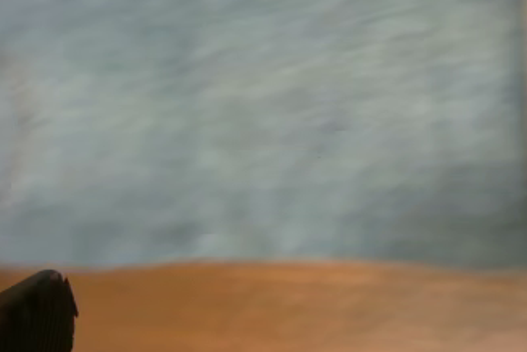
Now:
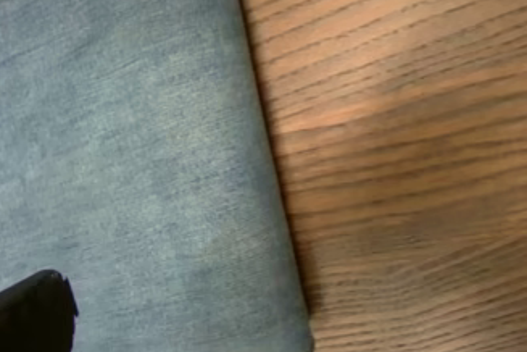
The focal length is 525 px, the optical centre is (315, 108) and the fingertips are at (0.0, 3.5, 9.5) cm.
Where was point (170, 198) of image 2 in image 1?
[444, 99]
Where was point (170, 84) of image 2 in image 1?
[464, 3]
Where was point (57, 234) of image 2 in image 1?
[330, 116]
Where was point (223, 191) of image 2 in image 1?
[495, 101]
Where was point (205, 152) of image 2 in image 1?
[485, 66]
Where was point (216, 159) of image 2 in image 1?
[495, 73]
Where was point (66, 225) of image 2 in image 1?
[341, 109]
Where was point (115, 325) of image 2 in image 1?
[367, 202]
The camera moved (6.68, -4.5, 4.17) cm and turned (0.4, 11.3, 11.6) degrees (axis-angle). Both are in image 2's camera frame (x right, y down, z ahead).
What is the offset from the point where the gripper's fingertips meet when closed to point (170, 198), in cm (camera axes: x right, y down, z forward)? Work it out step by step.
Match in image 1: (444, 99)
Lens distortion: small
Without the rotation = (444, 99) rotated by (-0.4, -11.3, -11.6) degrees = (335, 88)
Disparity in x = 335 - 170 = 165 px
Pixels from centre = 335 - 315 = 20 px
Depth = (focal length · move right - pixels from centre · move ahead) / disparity = (525 · 6.68 - 20 · 4.17) / 165 = (3507 - 83.4) / 165 = 3423.6 / 165 = 20.7 cm
Right of the camera = (x - centre x) · depth / focal length = (170 - 315) · 20.7 / 525 = -5.7 cm
Down from the camera = (y - centre y) · depth / focal length = (198 - 108) · 20.7 / 525 = 3.5 cm
From the fingertips = (right, down, depth) - fingertips = (-5.7, 3.5, 20.7) - (0.0, 3.5, 9.5) = (-5.7, 0.0, 11.2) cm
Is that point where the fingertips would close? no
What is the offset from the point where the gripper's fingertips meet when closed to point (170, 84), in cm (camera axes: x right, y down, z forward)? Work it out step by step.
Match in image 1: (464, 3)
Lens distortion: small
Without the rotation = (464, 3) rotated by (-0.4, -11.3, -11.6) degrees = (335, -7)
Disparity in x = 335 - 170 = 165 px
Pixels from centre = 335 - 315 = 20 px
Depth = (focal length · move right - pixels from centre · move ahead) / disparity = (525 · 6.68 - 20 · 4.17) / 165 = (3507 - 83.4) / 165 = 3423.6 / 165 = 20.7 cm
Right of the camera = (x - centre x) · depth / focal length = (170 - 315) · 20.7 / 525 = -5.7 cm
Down from the camera = (y - centre y) · depth / focal length = (84 - 108) · 20.7 / 525 = -0.9 cm
From the fingertips = (right, down, depth) - fingertips = (-5.7, -0.9, 20.7) - (0.0, 3.5, 9.5) = (-5.7, -4.4, 11.2) cm
Is that point where the fingertips would close? no
